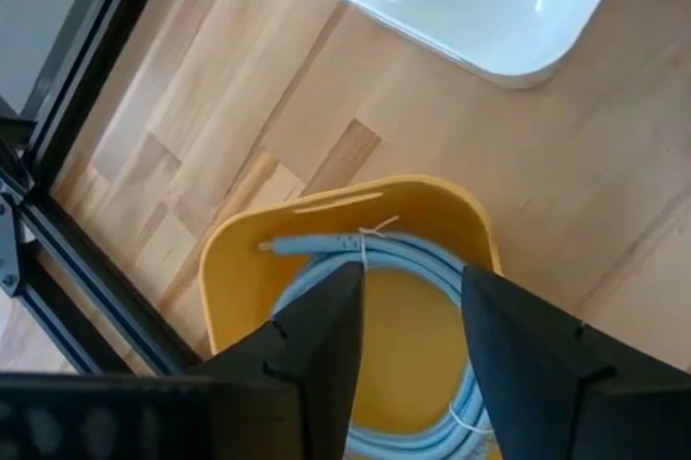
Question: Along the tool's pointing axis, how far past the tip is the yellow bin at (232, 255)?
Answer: Around 12.3 cm.

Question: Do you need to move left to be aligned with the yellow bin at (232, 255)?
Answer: Yes.

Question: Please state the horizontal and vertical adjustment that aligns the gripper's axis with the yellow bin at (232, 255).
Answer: 7.6 cm left, 5.4 cm down.

